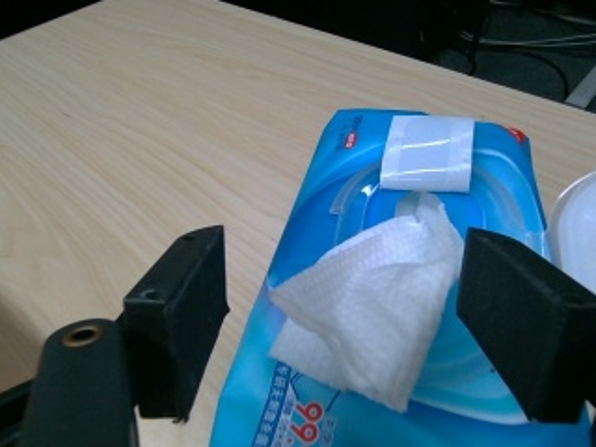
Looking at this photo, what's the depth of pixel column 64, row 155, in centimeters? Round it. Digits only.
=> 33
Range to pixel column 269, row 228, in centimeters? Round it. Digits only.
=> 26
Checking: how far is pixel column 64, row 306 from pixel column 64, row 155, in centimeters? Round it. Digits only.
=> 15
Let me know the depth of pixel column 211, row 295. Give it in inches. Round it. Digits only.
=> 3
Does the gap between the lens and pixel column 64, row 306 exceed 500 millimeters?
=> No.
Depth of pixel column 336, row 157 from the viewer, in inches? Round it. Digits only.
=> 8
